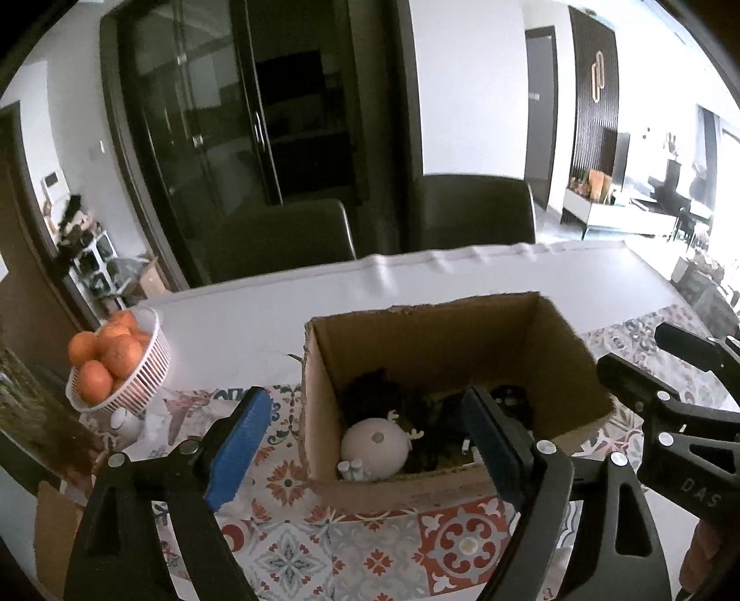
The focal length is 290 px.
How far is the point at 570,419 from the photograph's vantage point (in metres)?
0.203

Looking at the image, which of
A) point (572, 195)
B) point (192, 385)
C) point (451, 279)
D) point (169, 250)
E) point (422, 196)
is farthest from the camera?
point (572, 195)

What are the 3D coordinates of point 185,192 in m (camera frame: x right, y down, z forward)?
(-1.010, -0.680, 1.241)

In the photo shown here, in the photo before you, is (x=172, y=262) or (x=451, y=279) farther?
(x=172, y=262)

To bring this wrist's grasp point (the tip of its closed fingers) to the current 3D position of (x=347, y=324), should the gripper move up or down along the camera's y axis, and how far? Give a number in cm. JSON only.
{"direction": "up", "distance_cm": 2.6}

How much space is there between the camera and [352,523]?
0.780ft

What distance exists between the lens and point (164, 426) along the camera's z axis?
25.5 centimetres

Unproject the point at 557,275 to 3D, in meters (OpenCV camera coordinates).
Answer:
(0.403, -0.083, 0.502)

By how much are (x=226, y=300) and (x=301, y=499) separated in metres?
0.430

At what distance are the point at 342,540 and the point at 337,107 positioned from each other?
5.263 ft

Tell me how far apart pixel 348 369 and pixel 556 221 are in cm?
293.5

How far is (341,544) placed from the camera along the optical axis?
220mm

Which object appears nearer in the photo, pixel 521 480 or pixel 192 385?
pixel 521 480

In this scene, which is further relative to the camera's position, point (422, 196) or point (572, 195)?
point (572, 195)

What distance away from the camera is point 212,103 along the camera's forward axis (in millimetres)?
951

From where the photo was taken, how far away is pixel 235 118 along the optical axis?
103.4cm

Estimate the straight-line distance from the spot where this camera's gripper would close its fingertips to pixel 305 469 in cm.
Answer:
7.2

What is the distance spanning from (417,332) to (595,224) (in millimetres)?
2665

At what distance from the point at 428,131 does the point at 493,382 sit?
3.968 ft

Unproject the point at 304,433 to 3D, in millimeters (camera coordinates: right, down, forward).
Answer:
(-40, 76, 168)

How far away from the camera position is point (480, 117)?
3.434ft

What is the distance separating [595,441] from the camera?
25.1 centimetres

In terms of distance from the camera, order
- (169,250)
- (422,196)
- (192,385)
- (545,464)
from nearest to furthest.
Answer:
(545,464) → (192,385) → (422,196) → (169,250)

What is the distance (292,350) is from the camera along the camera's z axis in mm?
428

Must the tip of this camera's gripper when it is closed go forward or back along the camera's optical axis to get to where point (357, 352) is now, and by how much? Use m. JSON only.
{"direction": "forward", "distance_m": 0.145}

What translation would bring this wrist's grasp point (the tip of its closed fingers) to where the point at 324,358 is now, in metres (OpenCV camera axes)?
(-0.042, 0.009, 0.147)

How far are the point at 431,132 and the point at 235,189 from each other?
3.394 ft
